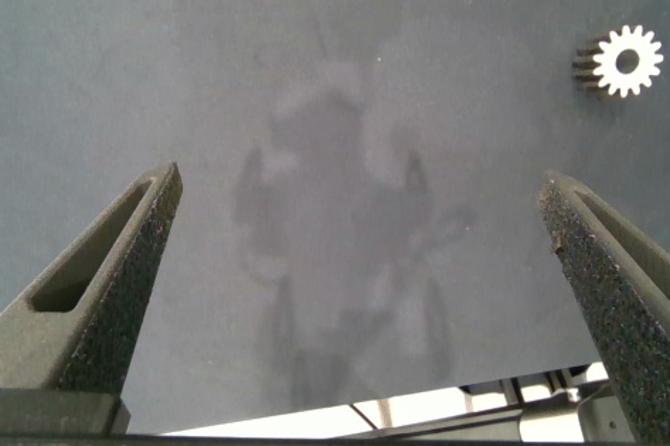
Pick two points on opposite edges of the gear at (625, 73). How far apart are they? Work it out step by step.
Actual size ~ 4.1 cm
Opposite edges: (604, 37), (637, 94)
Size in the image = sqrt((637 - 604)**2 + (94 - 37)**2) = 66 px
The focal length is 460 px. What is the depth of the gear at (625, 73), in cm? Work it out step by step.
Depth = focal length * actual size / size in the image = 460 * 4.1 / 66 = 28.6 cm
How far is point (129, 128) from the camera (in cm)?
31.1
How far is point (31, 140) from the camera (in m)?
0.312
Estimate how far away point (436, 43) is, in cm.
30.0
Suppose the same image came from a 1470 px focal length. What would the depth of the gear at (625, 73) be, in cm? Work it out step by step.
Depth = focal length * actual size / size in the image = 1470 * 4.1 / 66 = 91.3 cm
